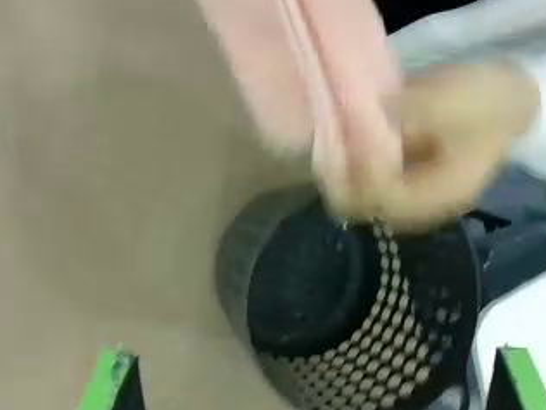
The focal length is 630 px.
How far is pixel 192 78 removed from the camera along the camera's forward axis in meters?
0.674

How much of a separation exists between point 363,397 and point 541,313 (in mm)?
422

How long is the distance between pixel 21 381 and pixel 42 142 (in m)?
0.259

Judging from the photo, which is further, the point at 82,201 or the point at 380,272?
the point at 380,272

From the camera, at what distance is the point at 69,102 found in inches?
24.85

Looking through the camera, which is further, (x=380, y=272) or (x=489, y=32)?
(x=380, y=272)

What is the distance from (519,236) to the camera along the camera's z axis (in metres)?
1.441

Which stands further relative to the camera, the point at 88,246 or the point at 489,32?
the point at 88,246

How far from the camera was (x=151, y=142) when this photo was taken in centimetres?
66.4

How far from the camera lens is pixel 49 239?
0.632 metres

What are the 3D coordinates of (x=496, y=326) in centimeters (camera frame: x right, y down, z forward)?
(32.3, 17.6, 85.4)

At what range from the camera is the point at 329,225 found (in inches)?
29.09

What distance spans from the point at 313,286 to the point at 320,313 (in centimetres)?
3.6

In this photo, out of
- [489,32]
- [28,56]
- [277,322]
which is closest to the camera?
[489,32]

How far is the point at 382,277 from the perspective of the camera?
0.726 metres

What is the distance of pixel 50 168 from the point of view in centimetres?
62.9

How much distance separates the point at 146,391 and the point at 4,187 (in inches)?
10.79

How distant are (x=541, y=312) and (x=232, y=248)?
525mm

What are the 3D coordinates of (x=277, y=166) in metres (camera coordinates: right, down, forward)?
(0.005, -0.044, 0.716)

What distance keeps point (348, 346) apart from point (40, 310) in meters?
0.348

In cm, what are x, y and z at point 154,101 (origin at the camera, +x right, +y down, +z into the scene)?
(-12.8, -11.2, 66.2)

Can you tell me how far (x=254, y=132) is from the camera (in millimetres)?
703

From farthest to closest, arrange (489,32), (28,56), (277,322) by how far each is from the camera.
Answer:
(277,322) → (28,56) → (489,32)
